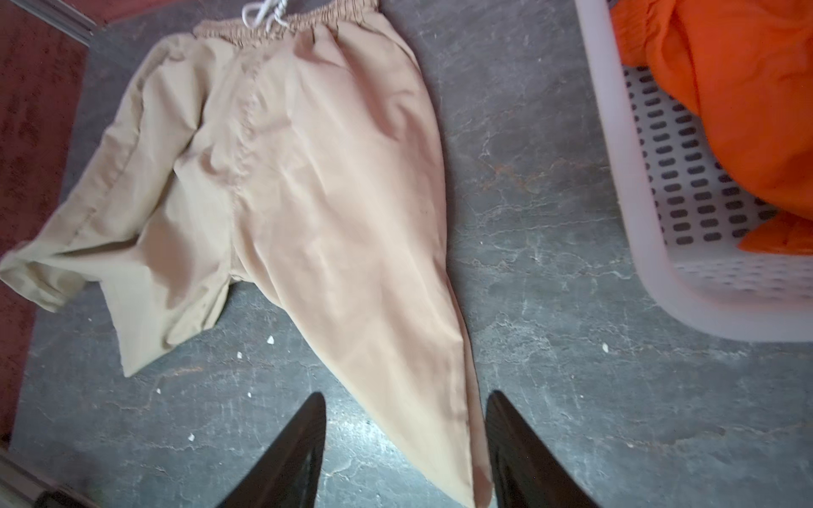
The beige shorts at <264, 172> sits 33.6 cm from the camera.
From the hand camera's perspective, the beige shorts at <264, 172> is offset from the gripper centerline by 1.0 cm up.
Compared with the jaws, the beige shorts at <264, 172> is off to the left.
